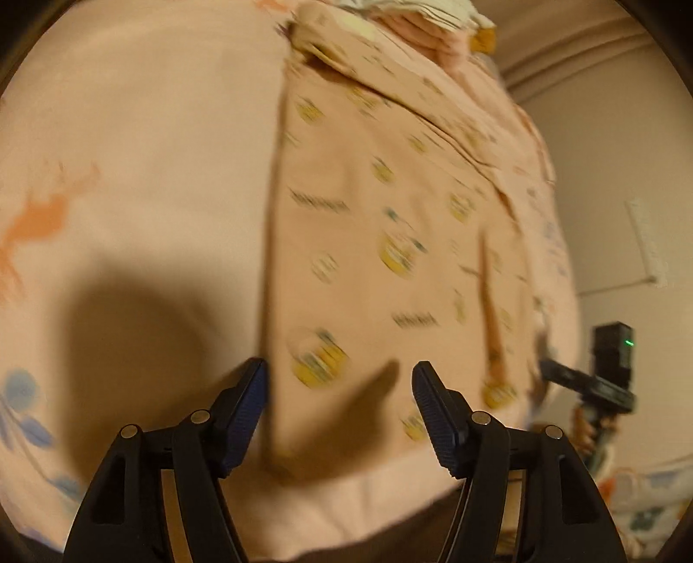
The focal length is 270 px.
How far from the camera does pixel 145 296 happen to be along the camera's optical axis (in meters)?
0.087

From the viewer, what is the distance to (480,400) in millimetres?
179

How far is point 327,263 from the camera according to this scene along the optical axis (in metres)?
0.136

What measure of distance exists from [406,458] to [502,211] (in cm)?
34.1

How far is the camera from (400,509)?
13.0 centimetres

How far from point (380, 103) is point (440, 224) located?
14.0 cm

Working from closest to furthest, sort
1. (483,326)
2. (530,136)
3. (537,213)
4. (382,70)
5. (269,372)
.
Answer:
(269,372), (483,326), (382,70), (537,213), (530,136)

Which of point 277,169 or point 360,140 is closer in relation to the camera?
point 277,169

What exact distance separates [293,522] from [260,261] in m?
0.131

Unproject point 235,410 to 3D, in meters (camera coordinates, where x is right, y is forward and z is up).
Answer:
(-0.035, 0.075, -0.036)

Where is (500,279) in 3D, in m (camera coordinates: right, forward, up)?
(0.168, 0.257, 0.020)

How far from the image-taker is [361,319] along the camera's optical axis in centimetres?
13.8

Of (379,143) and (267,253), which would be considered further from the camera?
(379,143)

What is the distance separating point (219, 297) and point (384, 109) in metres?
0.234

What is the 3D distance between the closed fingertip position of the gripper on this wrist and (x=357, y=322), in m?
0.023

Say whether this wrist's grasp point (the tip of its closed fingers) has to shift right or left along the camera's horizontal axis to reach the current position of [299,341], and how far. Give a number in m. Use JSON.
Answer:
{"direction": "left", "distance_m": 0.021}

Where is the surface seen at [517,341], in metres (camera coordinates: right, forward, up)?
(0.192, 0.253, -0.050)

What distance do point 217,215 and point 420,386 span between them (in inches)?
4.75

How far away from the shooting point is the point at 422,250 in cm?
18.4

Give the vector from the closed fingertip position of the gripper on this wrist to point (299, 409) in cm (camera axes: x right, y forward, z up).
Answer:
(-2.0, -2.2, -1.5)

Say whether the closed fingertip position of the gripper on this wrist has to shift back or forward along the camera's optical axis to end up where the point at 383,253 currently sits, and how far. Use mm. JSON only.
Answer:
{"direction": "forward", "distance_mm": 29}

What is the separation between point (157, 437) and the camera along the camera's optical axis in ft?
0.203

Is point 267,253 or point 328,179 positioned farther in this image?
point 328,179

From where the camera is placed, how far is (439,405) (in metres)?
0.084

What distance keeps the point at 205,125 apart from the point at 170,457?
0.527 ft

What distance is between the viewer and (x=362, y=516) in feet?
0.379

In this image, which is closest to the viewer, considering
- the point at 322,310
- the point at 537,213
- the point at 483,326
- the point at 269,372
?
the point at 269,372
